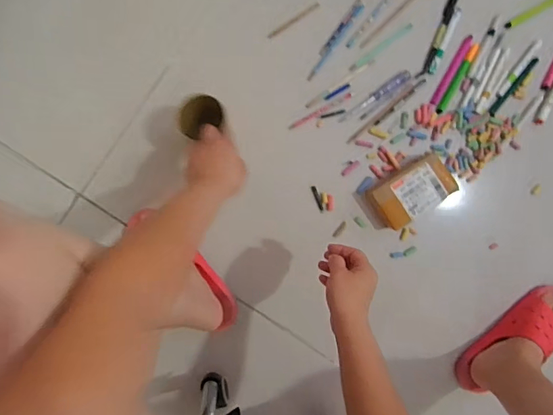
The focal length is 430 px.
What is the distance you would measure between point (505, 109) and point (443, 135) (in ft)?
0.439

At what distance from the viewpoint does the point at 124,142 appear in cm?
78.3

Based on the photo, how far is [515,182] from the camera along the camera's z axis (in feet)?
2.769

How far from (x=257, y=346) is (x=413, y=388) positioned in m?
0.312

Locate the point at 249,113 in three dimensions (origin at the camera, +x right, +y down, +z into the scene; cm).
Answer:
(-4.9, -17.2, 79.1)

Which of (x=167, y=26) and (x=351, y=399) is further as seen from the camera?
(x=167, y=26)

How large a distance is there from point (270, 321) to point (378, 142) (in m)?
0.383

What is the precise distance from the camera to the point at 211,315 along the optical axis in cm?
70.6

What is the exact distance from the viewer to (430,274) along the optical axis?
31.54 inches

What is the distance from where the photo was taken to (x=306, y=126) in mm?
786

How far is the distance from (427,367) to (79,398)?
723 millimetres

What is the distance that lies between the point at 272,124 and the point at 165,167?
0.207 meters

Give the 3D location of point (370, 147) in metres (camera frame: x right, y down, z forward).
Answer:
(0.172, -0.110, 0.798)

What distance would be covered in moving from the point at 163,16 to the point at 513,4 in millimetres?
642

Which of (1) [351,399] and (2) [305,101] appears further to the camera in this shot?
(2) [305,101]

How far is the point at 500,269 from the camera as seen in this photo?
86.2 cm

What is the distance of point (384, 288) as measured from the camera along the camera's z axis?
0.829 metres

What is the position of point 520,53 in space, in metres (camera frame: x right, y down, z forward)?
(0.460, -0.290, 0.819)

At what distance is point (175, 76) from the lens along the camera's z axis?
786mm

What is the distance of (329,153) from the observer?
0.789 metres
